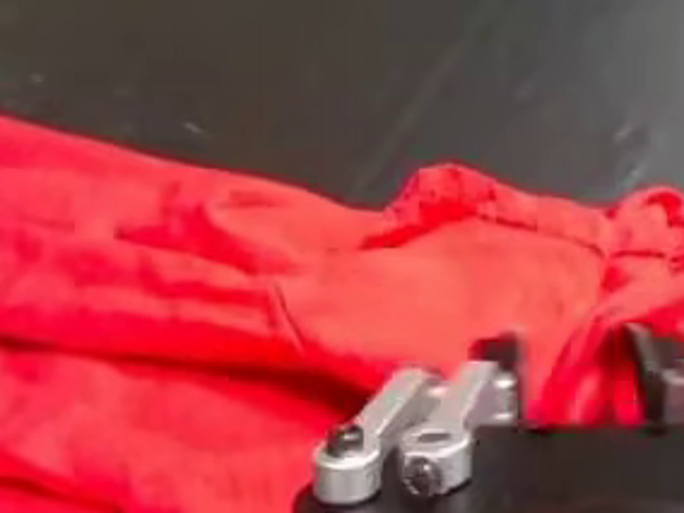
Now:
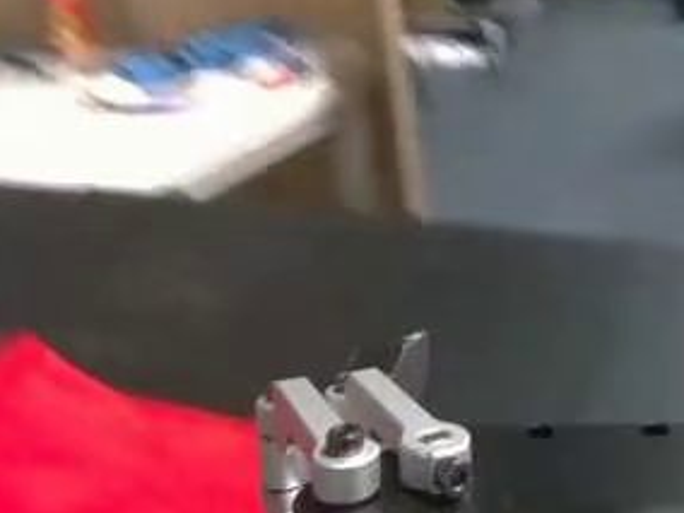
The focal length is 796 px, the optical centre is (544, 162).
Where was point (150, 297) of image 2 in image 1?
out of view
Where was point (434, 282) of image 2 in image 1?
out of view
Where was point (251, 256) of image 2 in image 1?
out of view
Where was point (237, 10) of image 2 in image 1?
out of view
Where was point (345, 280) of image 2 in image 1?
out of view
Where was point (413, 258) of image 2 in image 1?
out of view
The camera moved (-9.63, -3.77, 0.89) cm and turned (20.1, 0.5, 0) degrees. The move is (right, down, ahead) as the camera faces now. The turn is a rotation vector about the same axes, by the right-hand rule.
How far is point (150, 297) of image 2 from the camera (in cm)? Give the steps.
In image 1: out of view, so can't triangulate
Estimated depth ≈ 62.9 cm
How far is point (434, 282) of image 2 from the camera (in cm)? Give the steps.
In image 1: out of view, so can't triangulate
Estimated depth ≈ 61.9 cm
